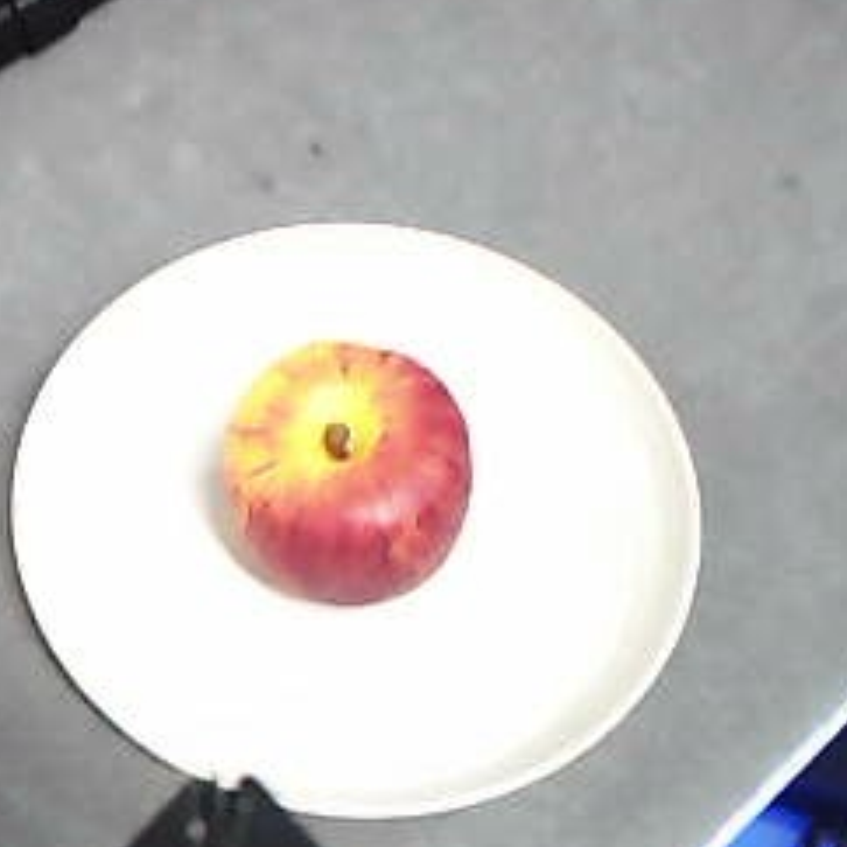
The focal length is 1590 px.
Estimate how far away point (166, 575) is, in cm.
46.6
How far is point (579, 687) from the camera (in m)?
0.445
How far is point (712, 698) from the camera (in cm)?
45.1
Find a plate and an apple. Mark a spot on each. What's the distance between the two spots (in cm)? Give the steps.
Plate: pixel (442, 698), depth ≈ 44.6 cm
Apple: pixel (348, 439), depth ≈ 44.4 cm
Offset across the image ≈ 7.8 cm
Depth offset = 44.6 - 44.4 = 0.2 cm
Distance = √(offset across the image² + depth offset²) = √(7.8² + 0.2²) = 7.8 cm
